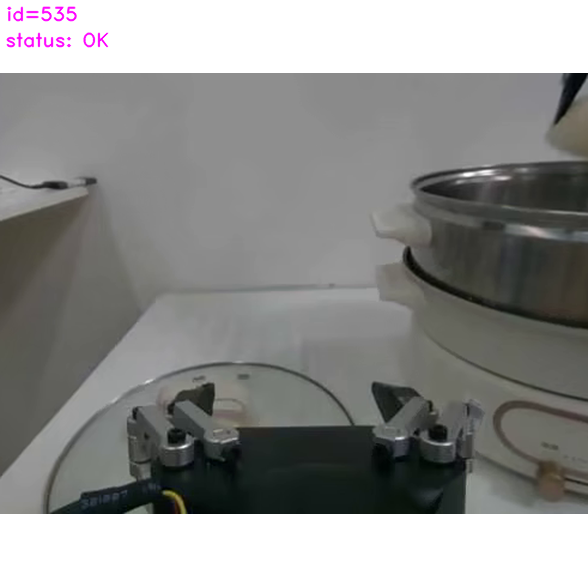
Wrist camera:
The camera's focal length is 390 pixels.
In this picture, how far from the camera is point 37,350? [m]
Looks like 0.790 m.
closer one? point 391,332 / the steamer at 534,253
That would be the steamer at 534,253.
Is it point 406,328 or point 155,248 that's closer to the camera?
Point 406,328 is closer.
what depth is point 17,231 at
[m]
Roughly 0.697 m from the viewpoint.
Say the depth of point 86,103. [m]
It's about 0.622 m away.
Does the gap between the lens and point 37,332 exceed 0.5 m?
yes
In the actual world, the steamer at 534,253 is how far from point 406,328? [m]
Straight line: 0.322 m.
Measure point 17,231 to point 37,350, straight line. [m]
They're about 0.252 m apart.
